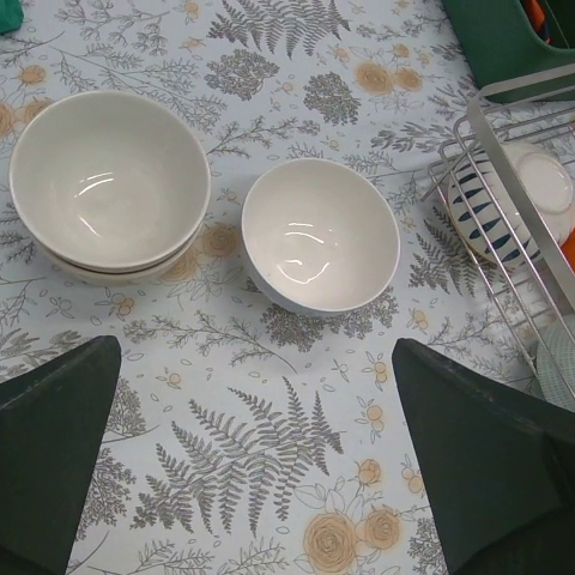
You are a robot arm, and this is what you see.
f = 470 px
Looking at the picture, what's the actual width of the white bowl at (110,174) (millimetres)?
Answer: About 114 mm.
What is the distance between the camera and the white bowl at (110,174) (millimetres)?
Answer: About 319 mm.
